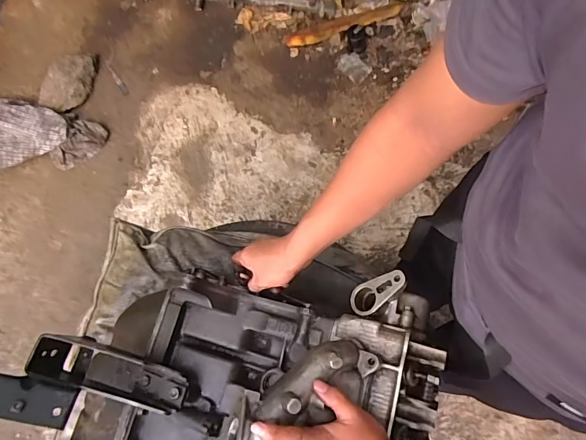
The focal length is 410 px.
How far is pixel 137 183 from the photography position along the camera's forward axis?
4.440 ft

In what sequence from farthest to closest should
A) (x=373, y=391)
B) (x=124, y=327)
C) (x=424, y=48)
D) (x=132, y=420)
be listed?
(x=424, y=48) > (x=124, y=327) > (x=132, y=420) > (x=373, y=391)

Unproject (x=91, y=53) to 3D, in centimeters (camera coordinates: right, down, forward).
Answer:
(-74.1, -61.2, 149.5)

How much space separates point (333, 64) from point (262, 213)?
23.60 inches

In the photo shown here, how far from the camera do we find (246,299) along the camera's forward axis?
1.843 ft

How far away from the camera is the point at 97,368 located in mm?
585

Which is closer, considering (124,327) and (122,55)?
(124,327)

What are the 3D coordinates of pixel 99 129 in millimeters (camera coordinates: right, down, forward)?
(-654, -307, 1375)

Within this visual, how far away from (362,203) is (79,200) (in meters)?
1.18

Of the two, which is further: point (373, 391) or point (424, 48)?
point (424, 48)

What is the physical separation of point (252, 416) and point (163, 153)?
1.13 m

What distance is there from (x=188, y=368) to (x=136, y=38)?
1342 mm

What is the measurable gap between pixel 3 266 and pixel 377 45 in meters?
1.44

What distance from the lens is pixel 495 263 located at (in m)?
0.34

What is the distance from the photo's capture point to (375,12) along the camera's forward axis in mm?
1431

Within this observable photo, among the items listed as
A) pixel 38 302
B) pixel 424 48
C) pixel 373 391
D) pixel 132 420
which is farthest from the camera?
pixel 424 48

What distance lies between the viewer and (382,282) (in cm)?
51.6

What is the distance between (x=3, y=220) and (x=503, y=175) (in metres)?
1.48

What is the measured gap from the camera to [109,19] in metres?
1.51

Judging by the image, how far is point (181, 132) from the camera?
1395 mm

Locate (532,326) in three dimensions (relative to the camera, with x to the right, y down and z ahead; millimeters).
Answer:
(175, 78, 296)

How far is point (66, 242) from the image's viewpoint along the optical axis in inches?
51.61

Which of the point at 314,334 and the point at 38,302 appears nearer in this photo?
the point at 314,334
